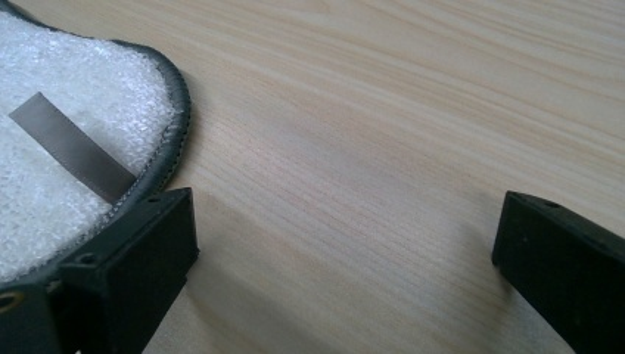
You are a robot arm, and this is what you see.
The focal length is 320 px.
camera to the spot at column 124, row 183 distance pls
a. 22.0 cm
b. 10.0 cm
b
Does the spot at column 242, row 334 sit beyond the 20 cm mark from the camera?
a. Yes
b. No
b
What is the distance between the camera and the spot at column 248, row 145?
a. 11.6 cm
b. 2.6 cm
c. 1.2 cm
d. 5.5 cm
a
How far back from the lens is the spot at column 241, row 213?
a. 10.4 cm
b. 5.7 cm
a
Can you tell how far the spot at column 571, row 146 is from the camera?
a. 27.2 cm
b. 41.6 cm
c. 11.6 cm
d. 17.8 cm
c
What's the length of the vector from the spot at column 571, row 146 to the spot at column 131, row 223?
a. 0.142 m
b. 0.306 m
a
